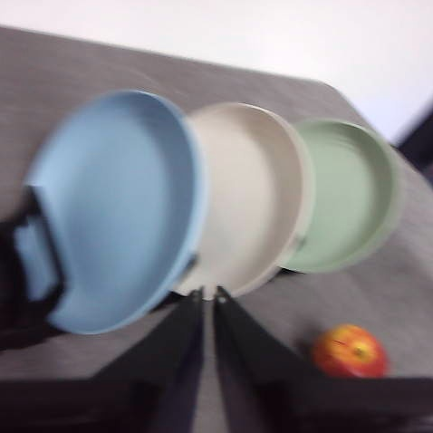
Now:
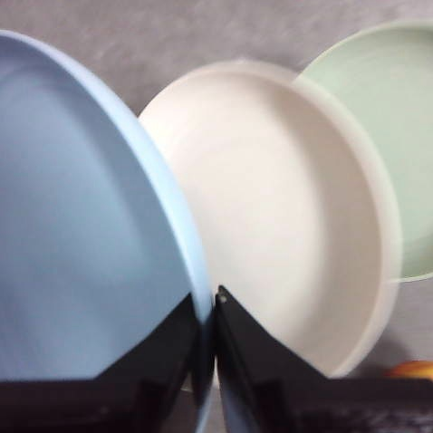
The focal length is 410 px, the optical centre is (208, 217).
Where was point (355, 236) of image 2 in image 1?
[279, 185]
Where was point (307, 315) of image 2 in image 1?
[251, 243]
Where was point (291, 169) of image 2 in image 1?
[245, 158]
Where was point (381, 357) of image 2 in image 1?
[304, 339]
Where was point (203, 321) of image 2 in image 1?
on the gripper
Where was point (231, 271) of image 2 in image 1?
[203, 230]
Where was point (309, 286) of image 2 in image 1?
[253, 225]
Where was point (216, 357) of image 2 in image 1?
on the gripper
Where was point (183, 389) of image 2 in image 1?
on the gripper
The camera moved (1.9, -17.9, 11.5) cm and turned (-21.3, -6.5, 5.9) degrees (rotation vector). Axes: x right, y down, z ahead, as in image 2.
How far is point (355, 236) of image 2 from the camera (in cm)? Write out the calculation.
Same point in image 1: (279, 185)
Lens distortion: small
With the camera's turn undone = (279, 185) rotated by (21.3, 6.5, -5.9) degrees = (327, 5)
Disparity in y = 5 - 236 = -231 px
Pixels from centre = 5 - 217 = -212 px
Depth = (focal length * move down - pixels from centre * move ahead) / disparity = (410 * (-17.9) - (-212) * 11.5) / (-231) = (-7339 - (-2438)) / (-231) = -4901 / (-231) = 21.2 cm
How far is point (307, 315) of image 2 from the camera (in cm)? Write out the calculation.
Same point in image 1: (251, 243)
Lens distortion: small
With the camera's turn undone = (251, 243) rotated by (21.3, 6.5, -5.9) degrees = (297, 78)
Disparity in y = 78 - 315 = -237 px
Pixels from centre = 78 - 217 = -139 px
Depth = (focal length * move down - pixels from centre * move ahead) / disparity = (410 * (-17.9) - (-139) * 11.5) / (-237) = (-7339 - (-1598.5)) / (-237) = -5740.5 / (-237) = 24.2 cm
